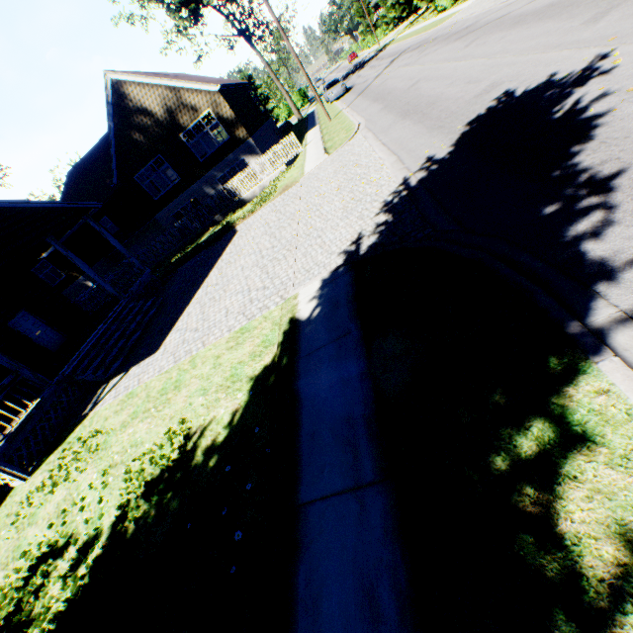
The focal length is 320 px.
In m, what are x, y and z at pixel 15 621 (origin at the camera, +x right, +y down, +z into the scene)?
(-4.47, 4.53, 4.70)

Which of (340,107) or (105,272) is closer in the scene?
(340,107)

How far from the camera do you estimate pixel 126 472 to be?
19.2 ft

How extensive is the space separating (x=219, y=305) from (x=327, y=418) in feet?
21.4

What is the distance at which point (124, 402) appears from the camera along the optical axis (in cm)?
848

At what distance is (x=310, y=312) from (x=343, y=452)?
2943 millimetres

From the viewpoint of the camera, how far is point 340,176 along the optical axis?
11172 mm

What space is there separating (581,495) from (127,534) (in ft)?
18.6

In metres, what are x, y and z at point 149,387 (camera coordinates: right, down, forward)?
(-4.30, 1.82, 8.16)

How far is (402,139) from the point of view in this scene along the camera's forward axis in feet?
33.5

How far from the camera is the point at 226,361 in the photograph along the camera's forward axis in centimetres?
672

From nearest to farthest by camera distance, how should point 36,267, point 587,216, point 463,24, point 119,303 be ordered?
point 587,216
point 119,303
point 463,24
point 36,267

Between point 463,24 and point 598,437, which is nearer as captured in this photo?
point 598,437

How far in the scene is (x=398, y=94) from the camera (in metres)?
15.9

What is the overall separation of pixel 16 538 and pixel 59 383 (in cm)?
489

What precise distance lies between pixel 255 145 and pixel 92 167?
1970 cm

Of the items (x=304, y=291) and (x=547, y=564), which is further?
(x=304, y=291)

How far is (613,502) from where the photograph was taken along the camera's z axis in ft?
6.66

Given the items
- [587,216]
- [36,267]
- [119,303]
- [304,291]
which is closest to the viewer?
[587,216]

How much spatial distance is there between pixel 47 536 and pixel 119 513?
7.24ft

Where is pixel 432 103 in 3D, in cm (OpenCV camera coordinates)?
(406, -746, 1107)

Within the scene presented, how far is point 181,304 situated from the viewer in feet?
39.3

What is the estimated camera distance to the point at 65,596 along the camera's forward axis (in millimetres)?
4555
